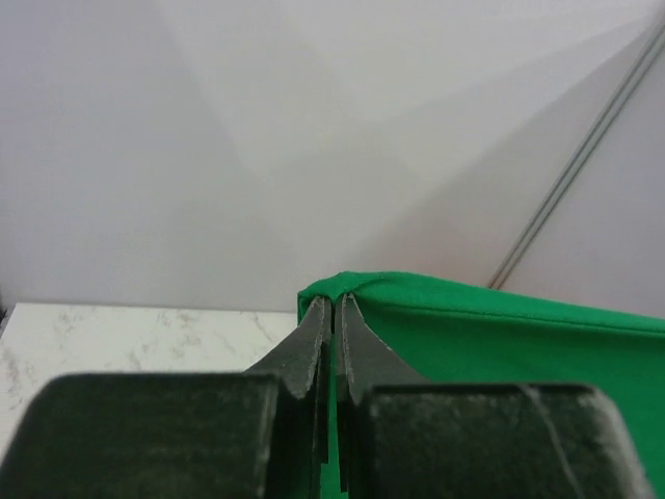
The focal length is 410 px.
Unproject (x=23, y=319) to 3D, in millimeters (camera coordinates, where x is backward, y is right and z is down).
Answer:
(-774, -606, 132)

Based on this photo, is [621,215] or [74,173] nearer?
[74,173]

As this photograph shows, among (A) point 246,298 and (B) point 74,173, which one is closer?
(B) point 74,173

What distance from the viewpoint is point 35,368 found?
2.315 ft

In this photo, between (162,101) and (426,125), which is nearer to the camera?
(162,101)

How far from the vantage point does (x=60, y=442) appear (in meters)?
0.031

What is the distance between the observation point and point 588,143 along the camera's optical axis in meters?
0.978

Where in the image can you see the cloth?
[501, 351]

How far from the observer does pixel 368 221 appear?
943 millimetres

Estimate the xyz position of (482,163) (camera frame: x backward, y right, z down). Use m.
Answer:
(-0.939, 0.334, -0.202)

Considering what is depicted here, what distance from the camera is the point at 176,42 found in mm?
622

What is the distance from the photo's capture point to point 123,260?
0.819 m

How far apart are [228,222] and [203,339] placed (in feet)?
0.857

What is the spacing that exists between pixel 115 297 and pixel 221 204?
1.042ft

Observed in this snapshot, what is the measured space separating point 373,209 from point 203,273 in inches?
15.95

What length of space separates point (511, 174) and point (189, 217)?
0.746m

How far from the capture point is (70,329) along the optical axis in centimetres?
79.1

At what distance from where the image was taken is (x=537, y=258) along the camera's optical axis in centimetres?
109.1
